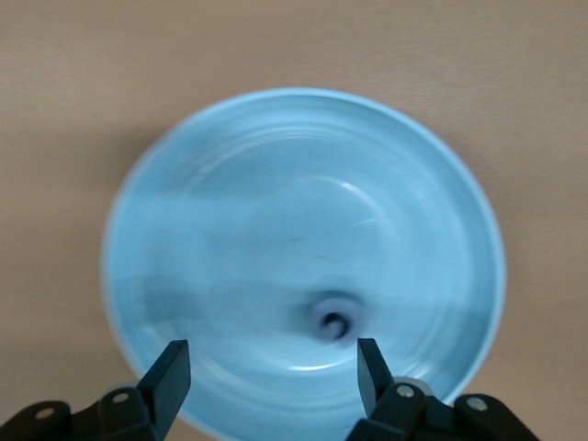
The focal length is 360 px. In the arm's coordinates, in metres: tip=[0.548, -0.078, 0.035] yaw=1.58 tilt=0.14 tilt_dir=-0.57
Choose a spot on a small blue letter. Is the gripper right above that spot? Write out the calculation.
Small blue letter: at (333, 321)
Where the gripper would land: (281, 312)
Offset right in the picture ≈ 0.029 m
Offset up in the picture ≈ -0.002 m
Picture right, in the arm's axes = (cos(yaw), sin(yaw)) = (cos(1.58), sin(1.58)) = (-0.009, 1.000)
Picture up, in the arm's axes = (-sin(yaw), cos(yaw)) = (-1.000, -0.009)
Move = offset right × picture right + offset up × picture up = 0.029 × (-0.009, 1.000) + (-0.002) × (-1.000, -0.009) = (0.002, 0.029) m
Target = tip + move = (0.548, -0.078) + (0.002, 0.029) = (0.550, -0.049) m
Length of the move = √(0.002² + 0.029²) = 0.029 m
Lined up (within 0.02 m)? 0.029 ≥ 0.02, so no
